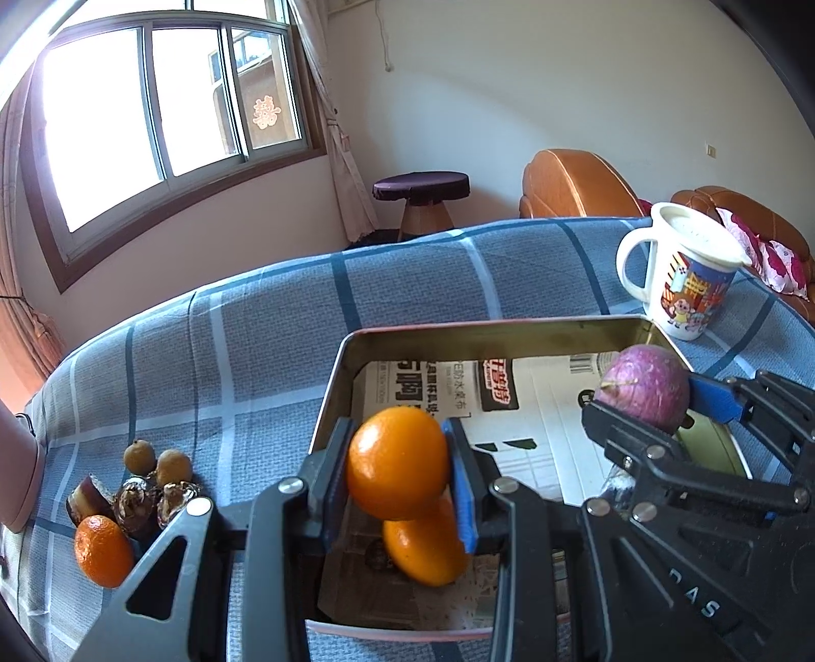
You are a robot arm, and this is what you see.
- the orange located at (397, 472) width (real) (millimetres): 32
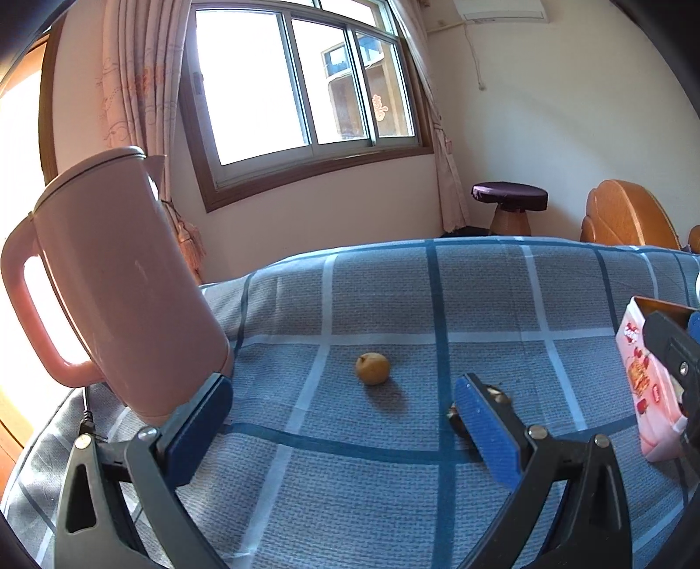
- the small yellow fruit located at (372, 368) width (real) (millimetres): 26
